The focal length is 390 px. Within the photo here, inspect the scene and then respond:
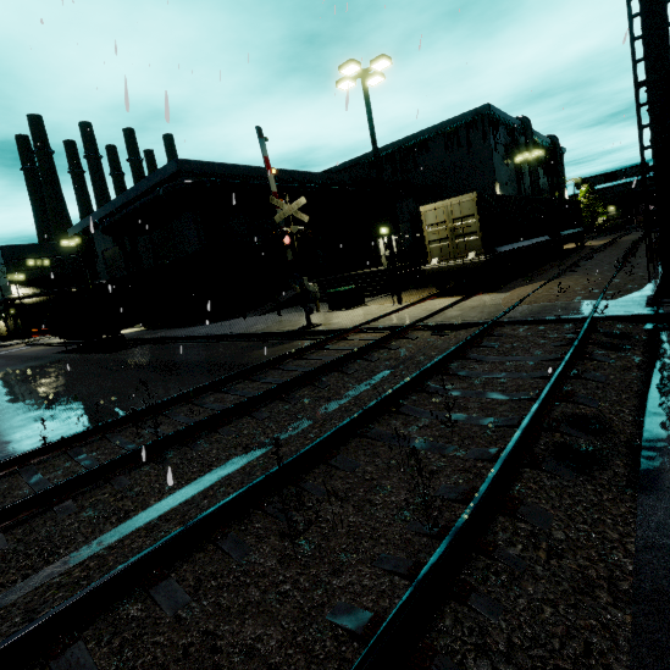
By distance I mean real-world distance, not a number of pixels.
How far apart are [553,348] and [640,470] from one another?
4.15 m

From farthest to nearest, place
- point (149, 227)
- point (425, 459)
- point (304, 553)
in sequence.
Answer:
point (149, 227) > point (425, 459) > point (304, 553)

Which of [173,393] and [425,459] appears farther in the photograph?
[173,393]

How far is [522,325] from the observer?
984cm

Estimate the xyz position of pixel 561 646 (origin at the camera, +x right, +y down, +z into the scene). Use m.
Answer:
(1.29, 1.76, 2.36)

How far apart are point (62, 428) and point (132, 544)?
240 inches

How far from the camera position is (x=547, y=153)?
2444 inches

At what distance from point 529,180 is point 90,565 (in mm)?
61631

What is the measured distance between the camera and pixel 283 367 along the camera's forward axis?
9.89 meters

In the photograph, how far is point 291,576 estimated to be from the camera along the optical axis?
3.15m

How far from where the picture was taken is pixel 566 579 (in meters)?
2.77

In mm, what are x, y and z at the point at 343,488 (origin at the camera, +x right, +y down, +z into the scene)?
(86, 1613, 4227)

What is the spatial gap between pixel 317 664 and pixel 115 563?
7.57 ft

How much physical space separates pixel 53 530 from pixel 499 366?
273 inches

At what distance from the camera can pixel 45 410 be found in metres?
10.6

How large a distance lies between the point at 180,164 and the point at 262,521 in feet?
82.9

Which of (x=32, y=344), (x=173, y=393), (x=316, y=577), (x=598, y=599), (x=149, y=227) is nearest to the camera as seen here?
(x=598, y=599)

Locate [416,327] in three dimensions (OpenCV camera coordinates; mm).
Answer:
(2427, -245, 11716)

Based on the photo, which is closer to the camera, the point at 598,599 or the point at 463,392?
the point at 598,599

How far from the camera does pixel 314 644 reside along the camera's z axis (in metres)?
2.55

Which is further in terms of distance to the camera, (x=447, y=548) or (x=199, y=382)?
(x=199, y=382)

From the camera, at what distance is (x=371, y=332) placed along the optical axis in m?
12.7

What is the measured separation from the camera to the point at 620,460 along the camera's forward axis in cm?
400
